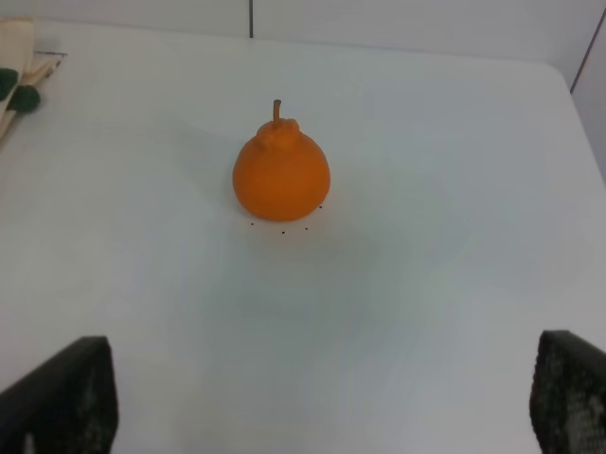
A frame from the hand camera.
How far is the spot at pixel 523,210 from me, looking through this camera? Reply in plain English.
From the viewpoint of this photo, the spot at pixel 523,210 is 53.1 centimetres away.

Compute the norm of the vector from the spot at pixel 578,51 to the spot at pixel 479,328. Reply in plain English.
distance from the spot at pixel 578,51 to the spot at pixel 479,328 is roughly 43.3 centimetres

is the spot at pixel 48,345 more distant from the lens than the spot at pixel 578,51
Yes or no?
no

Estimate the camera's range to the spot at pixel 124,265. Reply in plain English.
The estimated depth of the spot at pixel 124,265 from the camera is 47.0 centimetres.

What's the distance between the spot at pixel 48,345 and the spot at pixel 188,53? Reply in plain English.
Straight-line distance, the spot at pixel 48,345 to the spot at pixel 188,53: 39.8 centimetres.

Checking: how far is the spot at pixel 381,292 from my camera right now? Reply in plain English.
In this image, the depth of the spot at pixel 381,292 is roughly 46.1 centimetres.

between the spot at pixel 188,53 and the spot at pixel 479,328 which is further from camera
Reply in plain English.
Between the spot at pixel 188,53 and the spot at pixel 479,328, the more distant from the lens is the spot at pixel 188,53.

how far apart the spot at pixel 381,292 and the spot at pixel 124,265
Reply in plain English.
As the crow flies, the spot at pixel 381,292 to the spot at pixel 124,265 is 20.8 centimetres.

